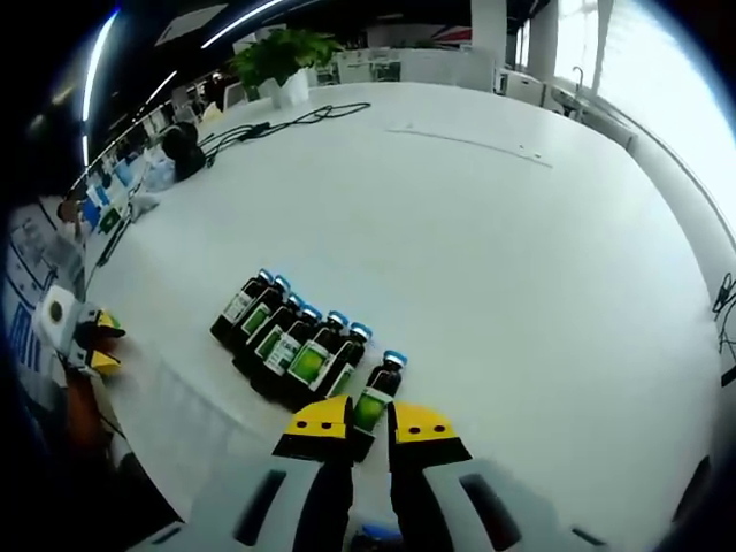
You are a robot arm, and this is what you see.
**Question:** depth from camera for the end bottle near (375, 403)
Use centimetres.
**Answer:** I'd estimate 11.2 cm.

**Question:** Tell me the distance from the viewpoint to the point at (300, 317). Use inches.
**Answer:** Its depth is about 6.2 in.

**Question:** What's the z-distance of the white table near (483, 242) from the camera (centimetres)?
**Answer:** It's roughly 19.9 cm from the lens.

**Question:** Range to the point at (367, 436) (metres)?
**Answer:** Close to 0.105 m.

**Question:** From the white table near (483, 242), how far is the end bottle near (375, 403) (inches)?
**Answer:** Around 6.3 in, point to point.

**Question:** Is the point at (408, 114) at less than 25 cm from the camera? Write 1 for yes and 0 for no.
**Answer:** 0

